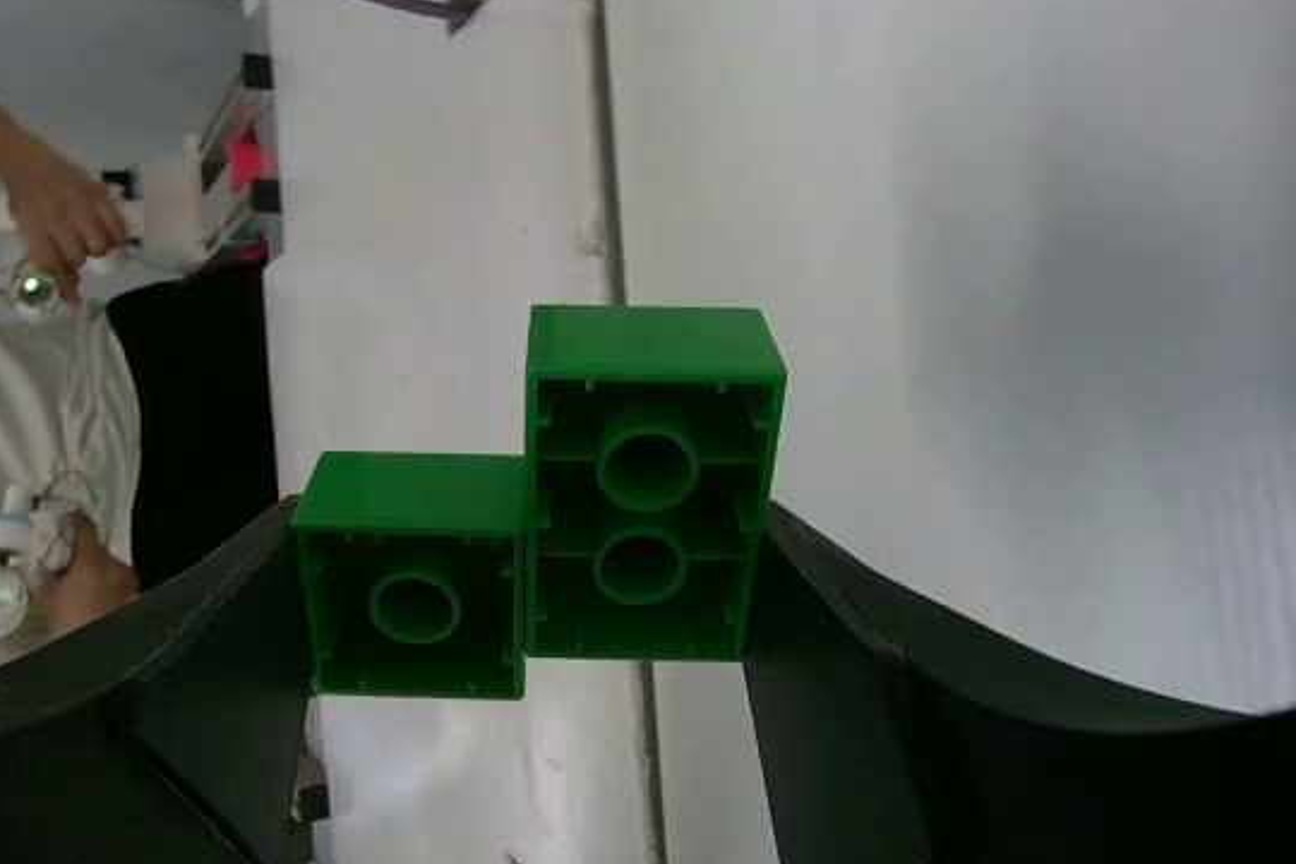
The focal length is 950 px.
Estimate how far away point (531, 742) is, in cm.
43.7
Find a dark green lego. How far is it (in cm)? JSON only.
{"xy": [654, 399], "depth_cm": 12.0}
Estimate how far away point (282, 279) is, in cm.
81.8
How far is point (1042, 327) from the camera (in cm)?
20.3
